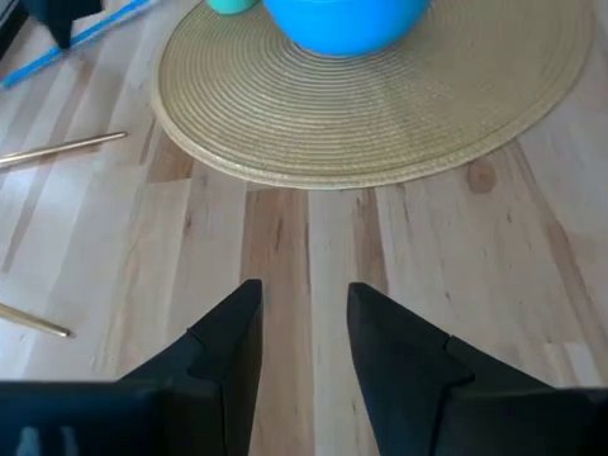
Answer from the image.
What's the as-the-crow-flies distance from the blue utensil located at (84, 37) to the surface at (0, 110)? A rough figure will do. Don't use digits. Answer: one hundred thirty-one millimetres
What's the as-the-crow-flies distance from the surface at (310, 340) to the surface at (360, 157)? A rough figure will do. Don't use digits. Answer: one hundred thirty-three millimetres
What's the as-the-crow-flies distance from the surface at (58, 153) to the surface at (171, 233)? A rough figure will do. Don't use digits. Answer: one hundred sixty-one millimetres
